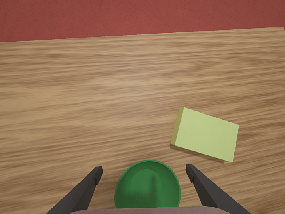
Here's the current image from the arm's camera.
Is it pixel 251,206 or pixel 143,5 that's farther from the camera?
pixel 143,5
Please tell me the depth of the box @ 205,134 as seen from the camera. Report lengths in mm. Number only.
252
Depth estimate for pixel 100,46, please. Report lengths in mm. Number only.
276
The box @ 205,134 from the bowl @ 147,186, distance (mm)? Number only.
160
Where along the depth axis is the bowl @ 147,186, counting from the camera (mm)? Number only.
249
Determine the distance from pixel 143,5 to pixel 202,170. Report lengths in mm. Number only.
1619
